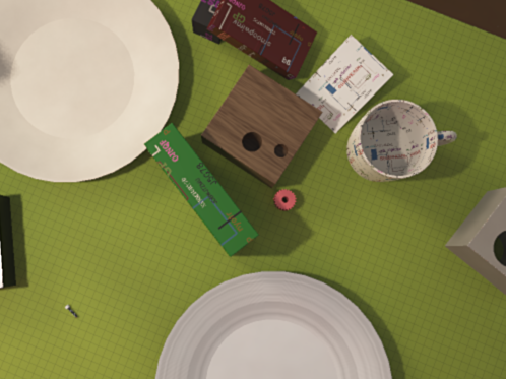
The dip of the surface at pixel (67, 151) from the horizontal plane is 20°.
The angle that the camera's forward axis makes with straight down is 8°.
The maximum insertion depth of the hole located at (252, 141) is 34 millimeters.
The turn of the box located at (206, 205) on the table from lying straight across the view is 52°.
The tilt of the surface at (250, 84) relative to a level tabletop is 0°.
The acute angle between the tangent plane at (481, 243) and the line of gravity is 90°.
